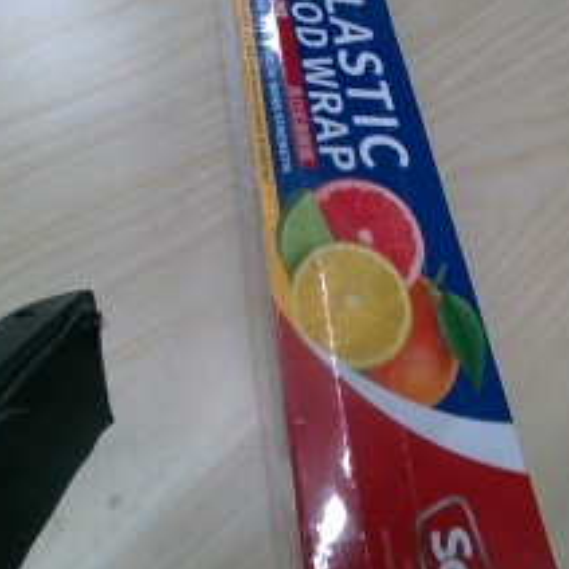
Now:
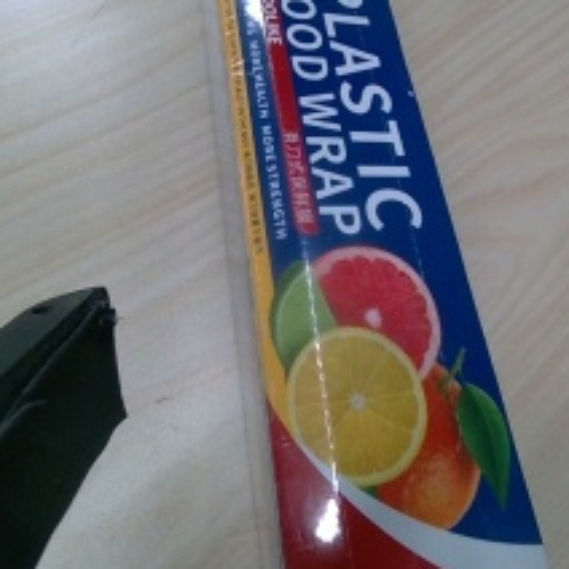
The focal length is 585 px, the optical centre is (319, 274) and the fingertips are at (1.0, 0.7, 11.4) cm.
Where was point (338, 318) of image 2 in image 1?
[335, 235]
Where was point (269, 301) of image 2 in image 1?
[275, 223]
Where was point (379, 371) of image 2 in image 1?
[370, 278]
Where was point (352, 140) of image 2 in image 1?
[348, 96]
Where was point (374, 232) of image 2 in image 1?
[367, 169]
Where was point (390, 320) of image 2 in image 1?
[380, 239]
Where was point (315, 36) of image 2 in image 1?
[316, 12]
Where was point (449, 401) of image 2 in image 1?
[432, 305]
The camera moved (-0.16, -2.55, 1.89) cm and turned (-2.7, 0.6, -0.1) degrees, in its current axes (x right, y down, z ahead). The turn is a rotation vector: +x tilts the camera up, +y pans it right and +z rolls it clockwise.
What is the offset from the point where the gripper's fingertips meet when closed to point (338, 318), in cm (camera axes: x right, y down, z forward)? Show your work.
Match in image 1: (335, 235)
Lens distortion: small
Without the rotation = (335, 235) rotated by (2.7, -0.6, 0.1) degrees = (329, 207)
Shift in y = 207 − 318 = -111 px
Pixels from centre = 207 − 274 = -67 px
Depth = (focal length × move down − pixels from centre × move ahead) ÷ shift = (585 × (-2.55) − (-67) × 1.89) ÷ (-111) = (-1491.75 − (-126.63)) ÷ (-111) = -1365.12 ÷ (-111) = 12.3 cm
Right of the camera = (x − centre x) × depth ÷ focal length = (338 − 319) × 12.3 ÷ 585 = 0.4 cm
Down from the camera = (y − centre y) × depth ÷ focal length = (318 − 274) × 12.3 ÷ 585 = 0.9 cm
Offset = (right, down, depth) − fingertips = (0.4, 0.9, 12.3) − (1.0, 0.7, 11.4) = (-0.6, 0.2, 0.9) cm
Is that point where the fingertips would close? maybe
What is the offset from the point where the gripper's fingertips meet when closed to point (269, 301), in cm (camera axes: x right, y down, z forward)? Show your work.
Match in image 1: (275, 223)
Lens distortion: small
Without the rotation = (275, 223) rotated by (2.7, -0.6, 0.1) degrees = (269, 195)
Shift in y = 195 − 301 = -106 px
Pixels from centre = 195 − 274 = -79 px
Depth = (focal length × move down − pixels from centre × move ahead) ÷ shift = (585 × (-2.55) − (-79) × 1.89) ÷ (-106) = (-1491.75 − (-149.31)) ÷ (-106) = -1342.44 ÷ (-106) = 12.7 cm
Right of the camera = (x − centre x) × depth ÷ focal length = (269 − 319) × 12.7 ÷ 585 = -1.1 cm
Down from the camera = (y − centre y) × depth ÷ focal length = (301 − 274) × 12.7 ÷ 585 = 0.6 cm
Offset = (right, down, depth) − fingertips = (-1.1, 0.6, 12.7) − (1.0, 0.7, 11.4) = (-2.1, -0.1, 1.3) cm
Is that point where the fingertips would close? maybe
